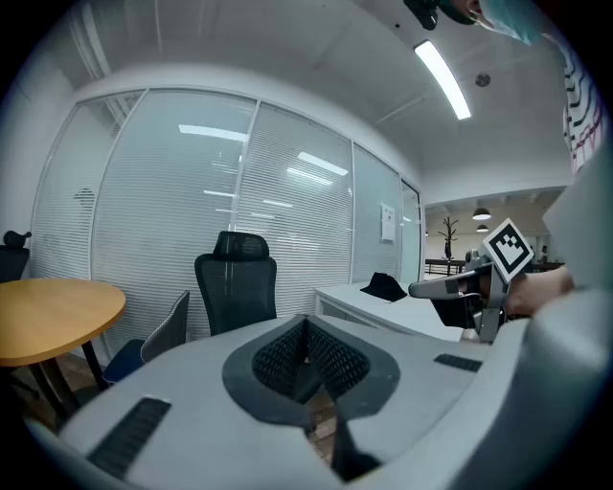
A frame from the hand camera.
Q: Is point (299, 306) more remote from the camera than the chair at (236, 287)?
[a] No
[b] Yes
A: [b]
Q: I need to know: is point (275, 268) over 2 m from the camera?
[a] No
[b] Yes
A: [a]
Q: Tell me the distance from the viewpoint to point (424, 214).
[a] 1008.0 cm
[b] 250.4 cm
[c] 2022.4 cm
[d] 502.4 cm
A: [b]
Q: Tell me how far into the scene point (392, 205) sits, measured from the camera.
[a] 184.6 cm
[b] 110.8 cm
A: [a]
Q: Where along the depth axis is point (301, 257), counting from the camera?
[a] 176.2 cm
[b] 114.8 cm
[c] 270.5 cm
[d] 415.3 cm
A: [b]
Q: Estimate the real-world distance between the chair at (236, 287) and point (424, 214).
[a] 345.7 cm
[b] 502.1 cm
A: [a]
